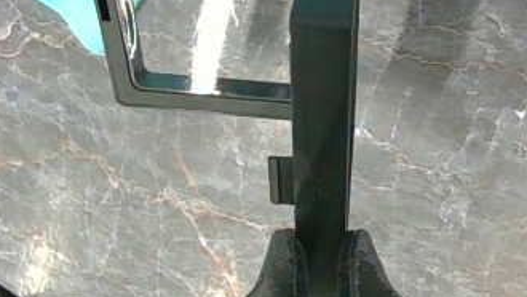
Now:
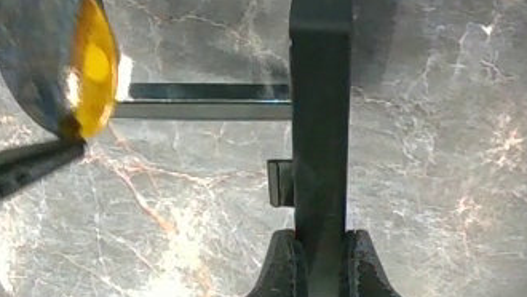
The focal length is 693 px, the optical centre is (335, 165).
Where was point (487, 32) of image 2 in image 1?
[520, 117]
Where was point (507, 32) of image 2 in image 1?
out of view
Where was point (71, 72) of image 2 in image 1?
moved
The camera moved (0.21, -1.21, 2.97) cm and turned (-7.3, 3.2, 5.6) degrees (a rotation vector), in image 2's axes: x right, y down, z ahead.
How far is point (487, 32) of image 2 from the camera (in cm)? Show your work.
Match in image 1: (520, 117)
Lens distortion: small
With the camera's turn undone = (520, 117) rotated by (7.3, -3.2, -5.6) degrees = (472, 12)
Parallax in y = 12 − 32 = -20 px
Pixels from centre = 12 − 165 = -153 px
Depth = (focal length × move down − pixels from centre × move ahead) / parallax = (693 × (-1.21) − (-153) × 2.97) / (-20) = (-838.53 − (-454.41)) / (-20) = -384.12 / (-20) = 19.2 cm
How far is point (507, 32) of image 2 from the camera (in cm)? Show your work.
Match in image 1: out of view, so can't triangulate
Depth ≈ 18.7 cm
